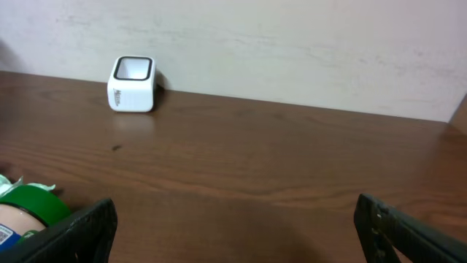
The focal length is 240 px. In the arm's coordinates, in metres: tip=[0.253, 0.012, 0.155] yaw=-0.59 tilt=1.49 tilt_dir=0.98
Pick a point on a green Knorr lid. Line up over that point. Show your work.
Green Knorr lid: pixel (28, 197)
Spot straight below the gripper: below the image
Error right in the image ≈ -0.179 m
Error up in the image ≈ 0.088 m
Image right, in the arm's axes = (cos(yaw), sin(yaw)) = (cos(-0.59), sin(-0.59)) = (0.831, -0.556)
Image up, in the arm's axes = (-sin(yaw), cos(yaw)) = (0.556, 0.831)
Move = error right × image right + error up × image up = -0.179 × (0.831, -0.556) + 0.088 × (0.556, 0.831) = (-0.100, 0.173) m
Target = tip + move = (0.253, 0.012) + (-0.100, 0.173) = (0.153, 0.185) m
Distance to move = √((-0.100)² + 0.173²) = 0.200 m
Already lined up (within 0.02 m)? 0.200 ≥ 0.02, so no
